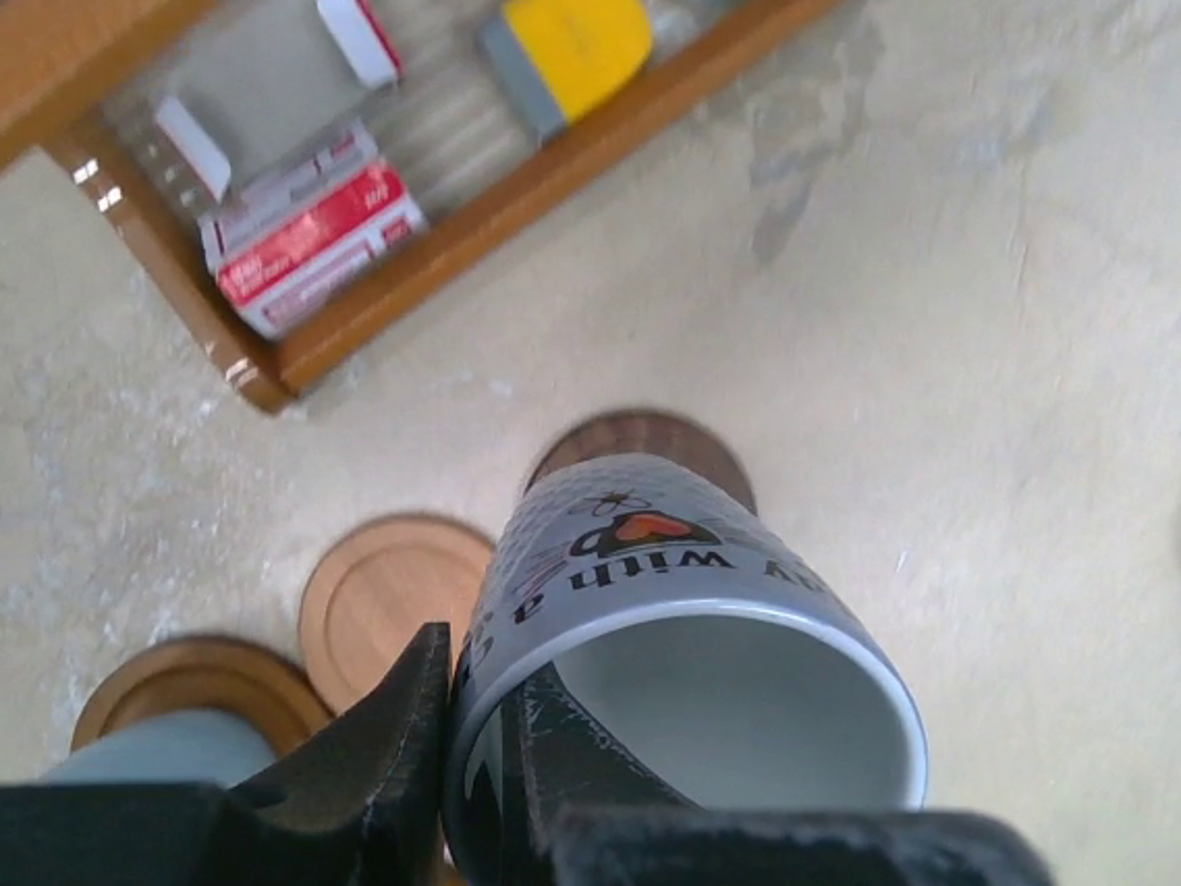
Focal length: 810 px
Need the closer of the red-and-white box and the orange coaster at pixel x=241, y=679 to the camera. red-and-white box
how long is the thing, the red-and-white box
Report lengths in cm. Leave out the unit. 6.7
